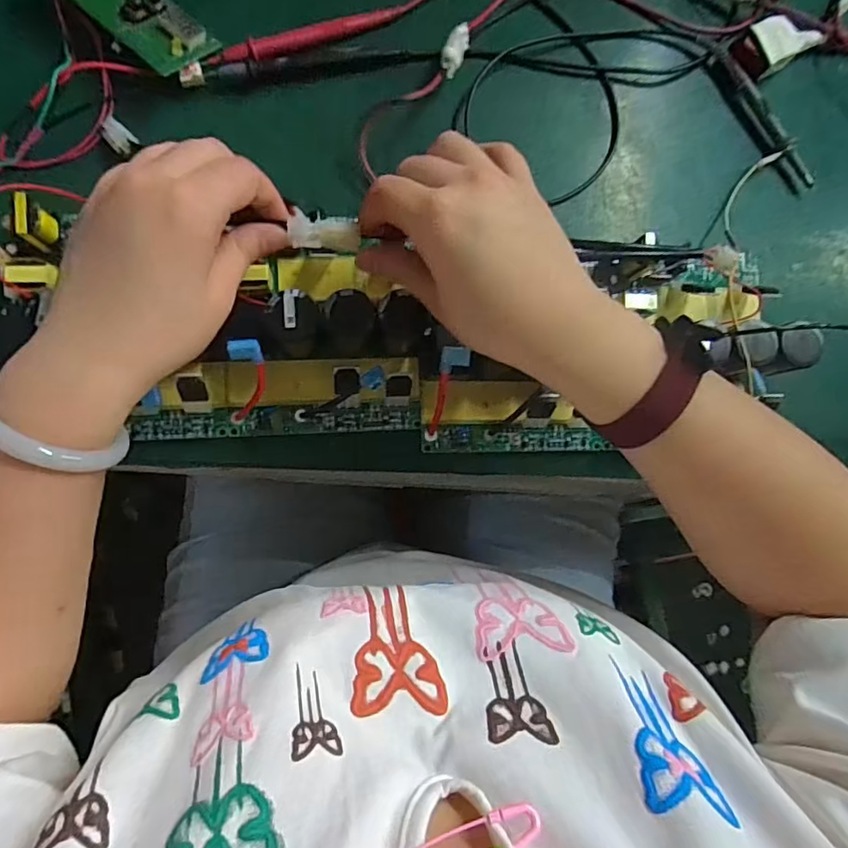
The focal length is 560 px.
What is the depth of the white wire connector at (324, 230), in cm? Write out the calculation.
Opposite edges: (287, 227), (361, 235)
Actual size ≈ 3.9 cm
Apparent size = √((361 - 287)² + (235 - 227)²) = 74 px
Depth = focal length · actual size / apparent size = 560 · 3.9 / 74 = 29.5 cm
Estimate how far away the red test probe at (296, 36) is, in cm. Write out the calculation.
Opposite edges: (212, 60), (404, 14)
Actual size ≈ 12.8 cm
Apparent size = √((404 - 212)² + (60 - 14)²) = 197 px
Depth = focal length · actual size / apparent size = 560 · 12.8 / 197 = 36.4 cm
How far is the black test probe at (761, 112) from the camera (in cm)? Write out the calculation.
Opposite edges: (711, 46), (807, 189)
Actual size ≈ 12.3 cm
Apparent size = √((807 - 711)² + (189 - 46)²) = 172 px
Depth = focal length · actual size / apparent size = 560 · 12.3 / 172 = 40.0 cm
